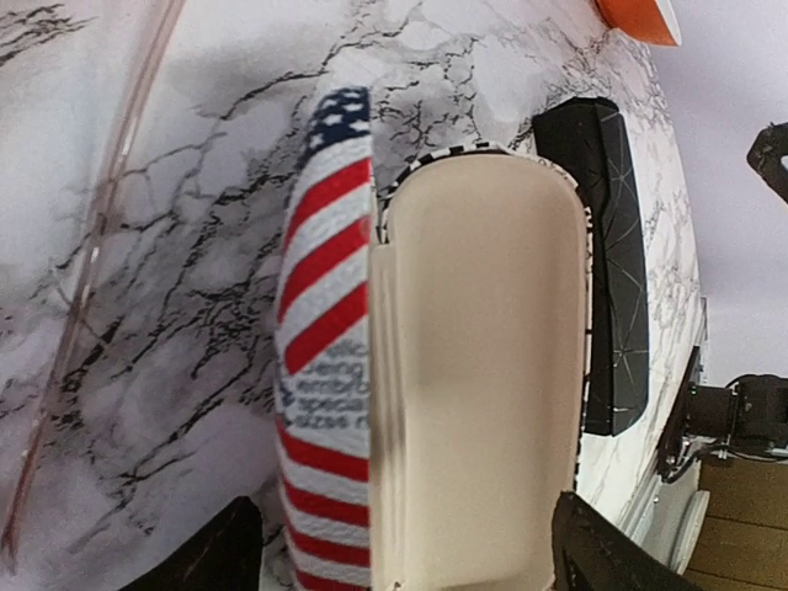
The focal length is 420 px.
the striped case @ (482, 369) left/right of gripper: right
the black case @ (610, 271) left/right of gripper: right
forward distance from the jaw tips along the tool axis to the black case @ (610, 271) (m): 0.10
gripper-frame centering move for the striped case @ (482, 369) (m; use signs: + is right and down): (0.02, -0.02)
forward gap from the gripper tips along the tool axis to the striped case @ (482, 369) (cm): 3
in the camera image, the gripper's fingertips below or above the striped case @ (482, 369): below
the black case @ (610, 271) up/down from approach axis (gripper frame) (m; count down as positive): -0.03
